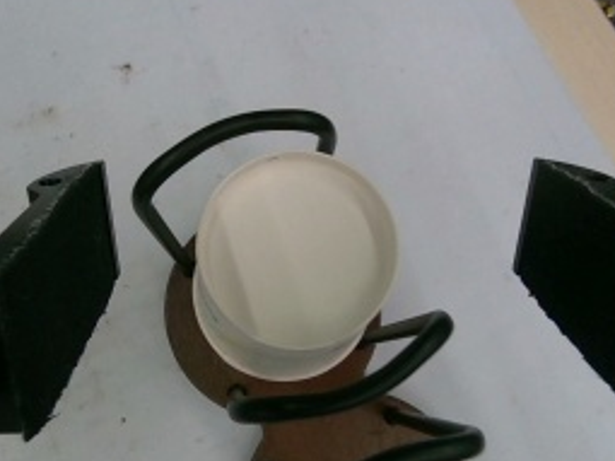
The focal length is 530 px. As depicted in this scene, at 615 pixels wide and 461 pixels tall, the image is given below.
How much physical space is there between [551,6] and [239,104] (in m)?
0.234

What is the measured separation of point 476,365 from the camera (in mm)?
276

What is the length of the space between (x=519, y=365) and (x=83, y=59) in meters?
0.296

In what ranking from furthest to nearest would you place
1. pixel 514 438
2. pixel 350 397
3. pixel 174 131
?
pixel 174 131
pixel 514 438
pixel 350 397

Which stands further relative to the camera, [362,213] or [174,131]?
[174,131]

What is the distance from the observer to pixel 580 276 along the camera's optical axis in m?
0.096

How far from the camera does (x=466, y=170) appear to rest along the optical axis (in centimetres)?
30.6

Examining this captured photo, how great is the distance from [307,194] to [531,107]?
23.0 cm

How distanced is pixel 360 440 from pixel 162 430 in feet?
0.309

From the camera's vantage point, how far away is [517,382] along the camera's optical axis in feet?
0.906

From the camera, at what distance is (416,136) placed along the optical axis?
1.011 ft

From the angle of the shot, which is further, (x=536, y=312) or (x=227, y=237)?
(x=536, y=312)

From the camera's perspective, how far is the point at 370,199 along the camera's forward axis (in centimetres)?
14.6

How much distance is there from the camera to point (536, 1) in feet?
1.210

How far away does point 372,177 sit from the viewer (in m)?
0.298

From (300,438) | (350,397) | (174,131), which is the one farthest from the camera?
(174,131)

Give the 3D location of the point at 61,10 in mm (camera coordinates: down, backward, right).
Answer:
(-134, -306, -150)

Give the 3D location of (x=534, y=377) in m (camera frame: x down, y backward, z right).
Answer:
(0.075, -0.278, 0.116)

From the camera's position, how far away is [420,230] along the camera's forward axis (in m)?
0.293

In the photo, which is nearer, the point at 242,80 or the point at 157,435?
the point at 157,435

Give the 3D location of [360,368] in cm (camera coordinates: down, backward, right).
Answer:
(6.6, -25.7, 2.5)

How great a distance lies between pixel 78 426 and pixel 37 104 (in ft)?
0.579

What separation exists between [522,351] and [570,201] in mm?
206
